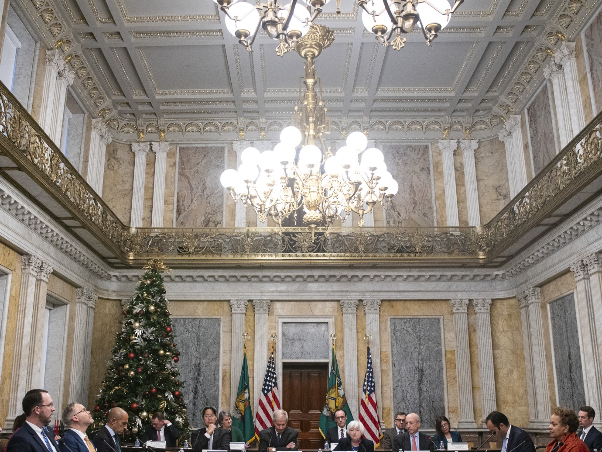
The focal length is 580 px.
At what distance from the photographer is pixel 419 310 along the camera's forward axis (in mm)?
13380

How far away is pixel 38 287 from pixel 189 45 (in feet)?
18.1

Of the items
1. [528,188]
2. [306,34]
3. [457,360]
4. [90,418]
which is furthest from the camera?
[457,360]

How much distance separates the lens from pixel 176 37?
1144 cm

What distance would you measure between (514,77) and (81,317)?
1060cm

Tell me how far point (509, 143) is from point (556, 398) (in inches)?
229

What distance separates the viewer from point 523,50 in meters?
12.0

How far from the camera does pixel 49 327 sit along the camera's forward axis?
447 inches

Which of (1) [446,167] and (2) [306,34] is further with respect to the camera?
(1) [446,167]

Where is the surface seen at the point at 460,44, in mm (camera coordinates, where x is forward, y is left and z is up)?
(11816, -3194, 3627)

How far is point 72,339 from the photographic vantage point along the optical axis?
38.2 ft

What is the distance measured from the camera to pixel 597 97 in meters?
9.94

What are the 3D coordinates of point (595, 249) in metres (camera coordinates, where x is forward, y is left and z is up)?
(9.60, -4.79, -0.38)

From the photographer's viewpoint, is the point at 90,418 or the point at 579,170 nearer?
the point at 90,418

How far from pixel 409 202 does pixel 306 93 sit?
270 inches

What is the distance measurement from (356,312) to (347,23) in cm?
619

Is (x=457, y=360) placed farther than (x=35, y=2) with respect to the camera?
Yes

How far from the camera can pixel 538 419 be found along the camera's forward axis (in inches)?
470

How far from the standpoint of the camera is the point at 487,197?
553 inches

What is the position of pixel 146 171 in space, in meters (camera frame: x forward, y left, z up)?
(14.24, 3.80, 1.34)

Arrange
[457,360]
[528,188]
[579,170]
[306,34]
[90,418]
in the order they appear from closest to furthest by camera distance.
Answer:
[90,418]
[306,34]
[579,170]
[528,188]
[457,360]

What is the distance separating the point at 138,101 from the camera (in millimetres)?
13632

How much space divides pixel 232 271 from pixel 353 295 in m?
2.83
